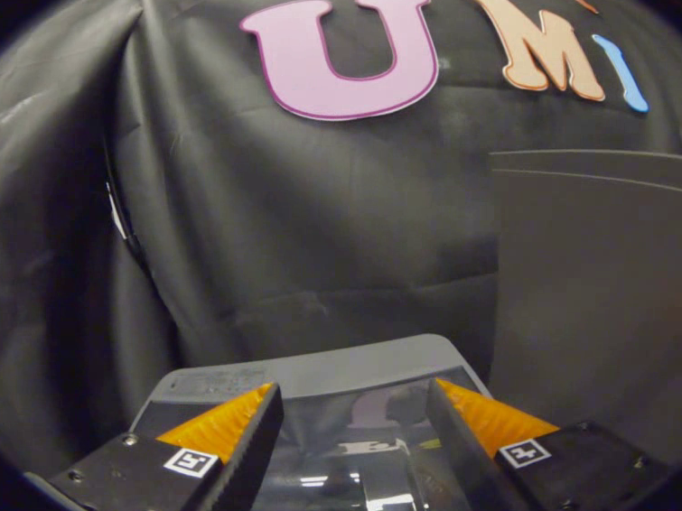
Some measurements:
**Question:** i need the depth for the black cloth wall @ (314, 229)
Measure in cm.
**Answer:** 45.0 cm

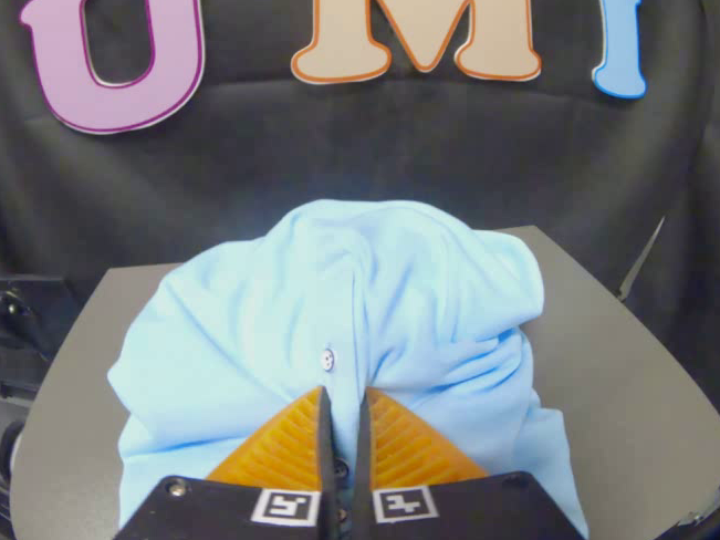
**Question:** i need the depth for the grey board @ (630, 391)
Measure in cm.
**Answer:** 15.6 cm

